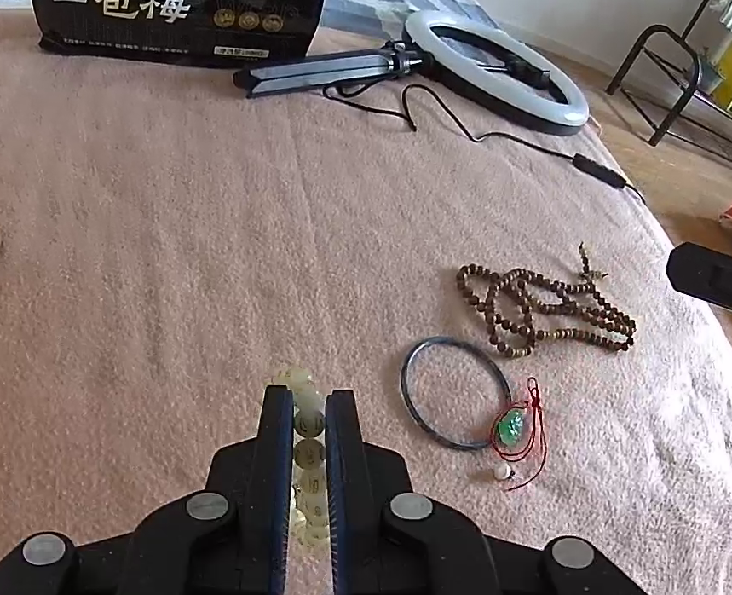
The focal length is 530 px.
How far away from the viewer does the spot at 84,322 sit? Round it.
Answer:
approximately 23 cm
How far is the spot at 95,369 to the spot at 711,216? Round it.
Answer:
approximately 188 cm
The spot at 600,366 vs the spot at 95,369: how much deeper into the scene is the first? Round it.
Answer:
approximately 12 cm
I need to know which is nearer the camera, the spot at 201,470 or the spot at 717,179.
Answer:
the spot at 201,470
